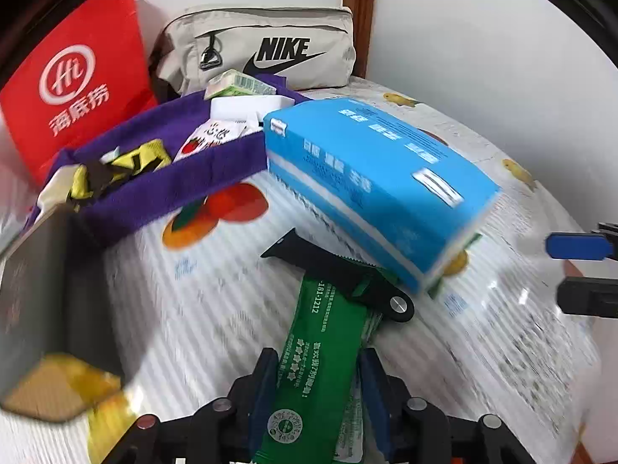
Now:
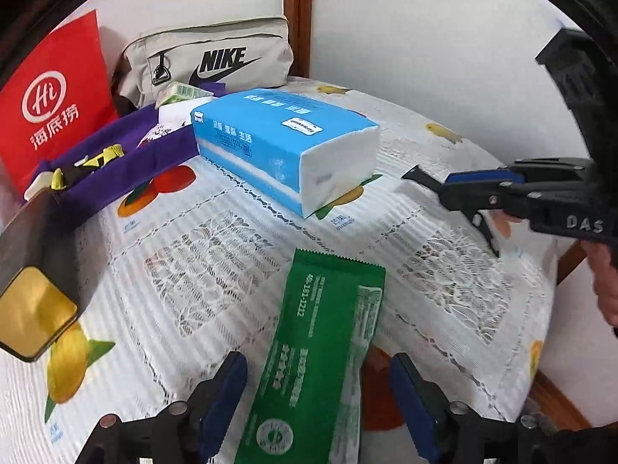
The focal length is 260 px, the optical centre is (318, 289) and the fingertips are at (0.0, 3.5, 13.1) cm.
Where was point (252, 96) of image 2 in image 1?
[350, 113]
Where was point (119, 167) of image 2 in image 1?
[163, 179]
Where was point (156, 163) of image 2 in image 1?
[212, 177]
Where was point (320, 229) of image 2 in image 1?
[434, 314]
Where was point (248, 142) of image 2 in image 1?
[362, 189]
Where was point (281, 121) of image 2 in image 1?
[411, 171]
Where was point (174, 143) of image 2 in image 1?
[237, 155]
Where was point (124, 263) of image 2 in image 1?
[182, 327]
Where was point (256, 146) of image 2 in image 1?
[376, 200]
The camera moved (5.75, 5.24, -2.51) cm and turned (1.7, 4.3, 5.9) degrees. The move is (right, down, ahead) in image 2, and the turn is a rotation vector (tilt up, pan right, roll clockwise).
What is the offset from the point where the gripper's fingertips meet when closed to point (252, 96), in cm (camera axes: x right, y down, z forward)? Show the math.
Match in image 1: (350, 113)
Lens distortion: too large to triangulate
Depth by eye ≈ 17.9 cm
Right of the camera ≈ -5.8 cm
Down from the camera ≈ -17.2 cm
From the fingertips = (right, down, depth) - fingertips = (-5.8, -17.2, 17.9) - (0.0, 3.5, 13.1) = (-5.8, -20.7, 4.8) cm
Between the fingers? no
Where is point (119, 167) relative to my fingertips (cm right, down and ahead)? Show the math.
Match in image 1: (163, 179)
Lens distortion: too large to triangulate
Depth by eye ≈ 17.1 cm
Right of the camera ≈ -18.9 cm
Down from the camera ≈ -11.6 cm
From the fingertips = (right, down, depth) - fingertips = (-18.9, -11.6, 17.1) - (0.0, 3.5, 13.1) = (-18.9, -15.1, 4.0) cm
Between the fingers? no
